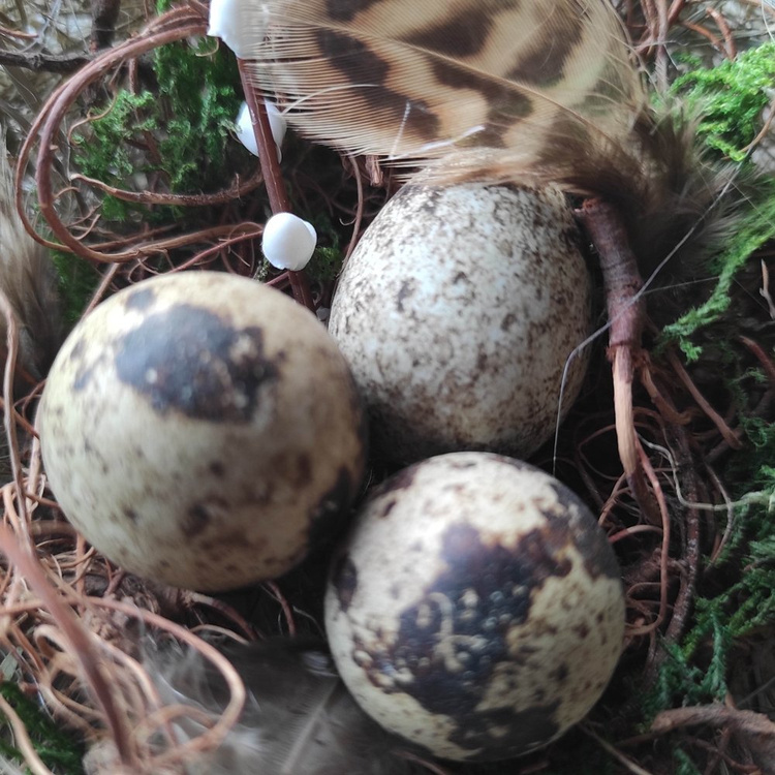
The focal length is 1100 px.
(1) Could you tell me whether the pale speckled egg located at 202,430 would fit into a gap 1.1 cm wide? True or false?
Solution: False.
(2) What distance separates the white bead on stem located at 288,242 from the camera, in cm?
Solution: Approx. 10.4 cm.
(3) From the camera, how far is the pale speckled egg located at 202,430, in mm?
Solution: Approx. 83 mm.
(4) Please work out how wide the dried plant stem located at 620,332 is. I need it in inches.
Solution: Approx. 0.1 in.
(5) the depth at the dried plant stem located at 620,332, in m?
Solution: Approx. 0.100 m.
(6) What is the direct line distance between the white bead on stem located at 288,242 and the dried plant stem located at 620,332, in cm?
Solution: Approx. 3.2 cm.
